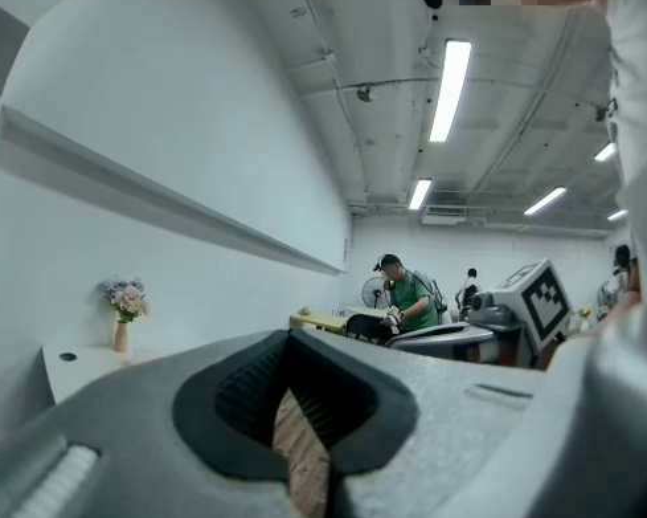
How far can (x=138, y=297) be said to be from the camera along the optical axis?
1.944 feet

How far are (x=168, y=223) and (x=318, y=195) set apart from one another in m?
1.978

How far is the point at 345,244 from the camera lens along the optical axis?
456.6 cm

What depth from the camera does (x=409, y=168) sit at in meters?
3.192

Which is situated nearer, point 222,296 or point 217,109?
point 217,109

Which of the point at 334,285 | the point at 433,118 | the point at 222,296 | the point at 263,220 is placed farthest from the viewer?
the point at 334,285

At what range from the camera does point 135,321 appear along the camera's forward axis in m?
0.688

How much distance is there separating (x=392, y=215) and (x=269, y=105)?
14.329 feet

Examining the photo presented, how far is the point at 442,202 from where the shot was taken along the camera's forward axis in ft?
14.121

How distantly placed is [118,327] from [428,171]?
4.624 m

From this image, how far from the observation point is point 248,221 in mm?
1222

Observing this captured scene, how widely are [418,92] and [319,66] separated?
111.8cm

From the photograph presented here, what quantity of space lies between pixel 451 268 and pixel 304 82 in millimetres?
4824

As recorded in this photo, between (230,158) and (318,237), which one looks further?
(318,237)

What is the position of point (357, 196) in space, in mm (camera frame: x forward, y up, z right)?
(4304, 1358, 783)

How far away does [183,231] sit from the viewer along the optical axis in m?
0.921

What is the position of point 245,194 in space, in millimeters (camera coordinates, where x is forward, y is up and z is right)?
(1168, 415, -495)

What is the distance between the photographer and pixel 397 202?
453.0 cm

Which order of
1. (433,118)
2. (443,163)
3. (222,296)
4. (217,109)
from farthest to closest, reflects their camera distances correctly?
(443,163)
(433,118)
(222,296)
(217,109)

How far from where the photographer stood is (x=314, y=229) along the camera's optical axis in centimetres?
247.8

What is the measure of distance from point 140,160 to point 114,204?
0.790 feet

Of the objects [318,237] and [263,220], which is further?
[318,237]

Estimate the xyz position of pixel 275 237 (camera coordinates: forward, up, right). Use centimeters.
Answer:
(159.6, 17.2, -38.8)
